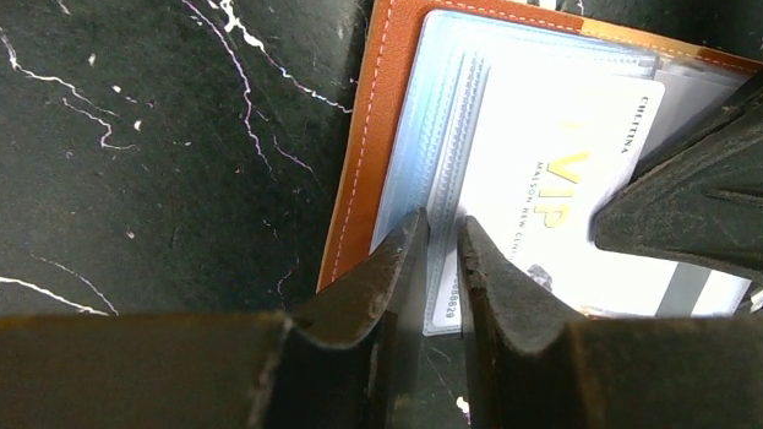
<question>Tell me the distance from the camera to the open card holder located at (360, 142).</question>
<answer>14.1 centimetres</answer>
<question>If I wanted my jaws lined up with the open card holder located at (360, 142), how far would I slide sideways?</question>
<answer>2.1 centimetres left</answer>
